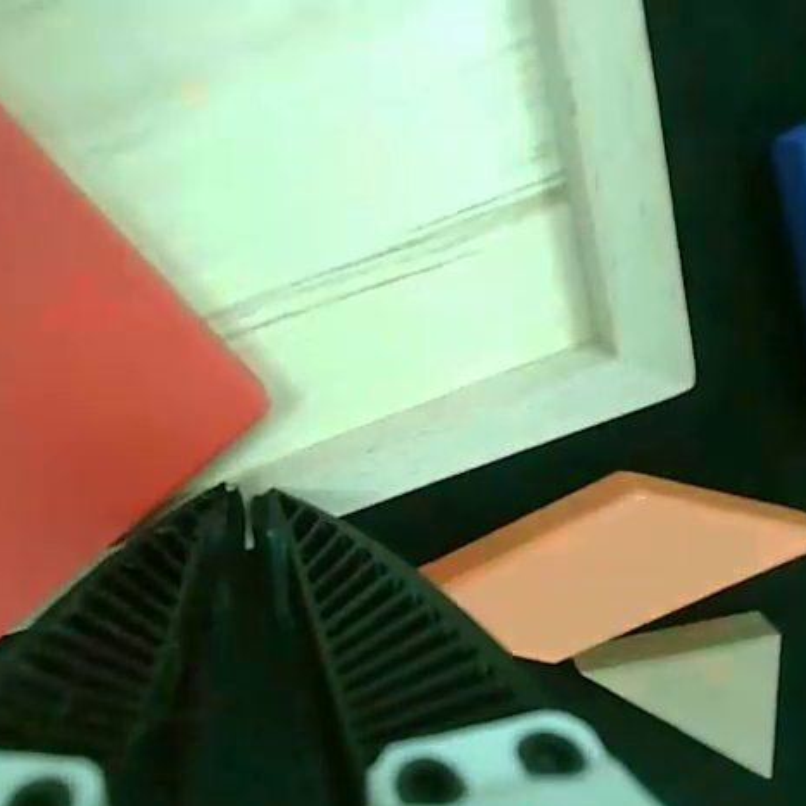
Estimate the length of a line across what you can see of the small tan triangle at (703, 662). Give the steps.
Physical size ~ 2.4 cm
Endpoints: (670, 723), (731, 615)
Apparent size = sqrt((731 - 670)**2 + (723 - 615)**2) = 124 px
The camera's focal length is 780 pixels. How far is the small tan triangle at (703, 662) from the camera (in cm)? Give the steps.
Depth = focal length * physical size / apparent size = 780 * 2.4 / 124 = 15.1 cm
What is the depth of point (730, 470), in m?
0.129
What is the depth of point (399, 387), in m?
0.121
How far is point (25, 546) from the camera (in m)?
0.124
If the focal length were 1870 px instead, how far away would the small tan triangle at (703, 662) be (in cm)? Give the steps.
Depth = focal length * physical size / apparent size = 1870 * 2.4 / 124 = 36.2 cm
